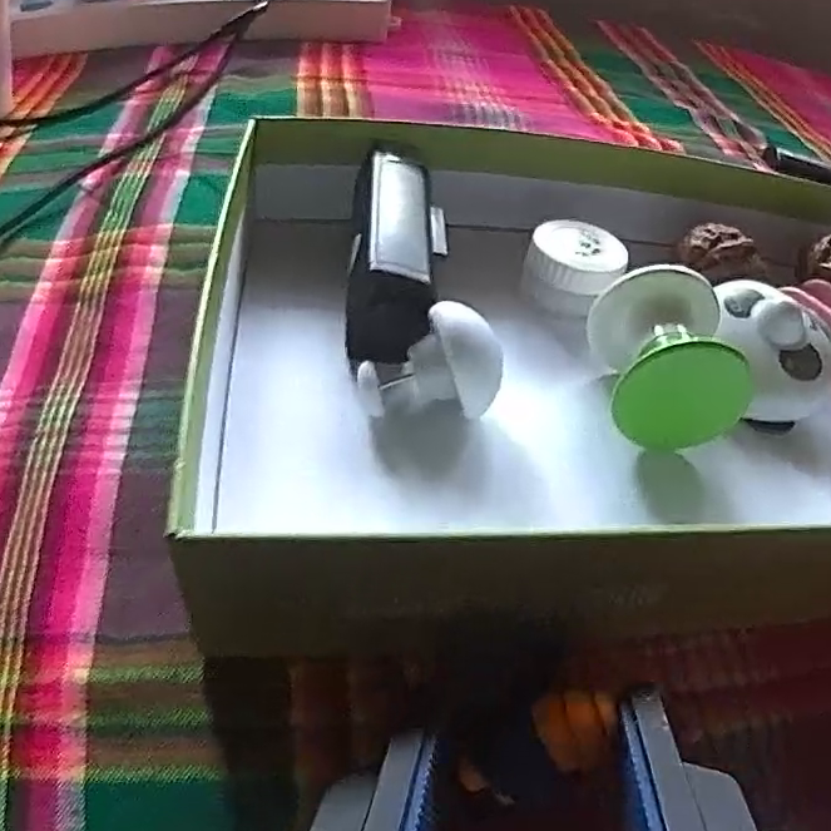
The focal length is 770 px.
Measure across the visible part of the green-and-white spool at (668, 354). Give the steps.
Real size ≈ 4.3 cm
Edges: (641, 268), (697, 444)
Size in the image = √((697 - 641)² + (444 - 268)²) = 185 px
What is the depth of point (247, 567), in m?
0.105
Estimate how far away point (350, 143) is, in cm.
19.2
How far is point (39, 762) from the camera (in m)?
0.107
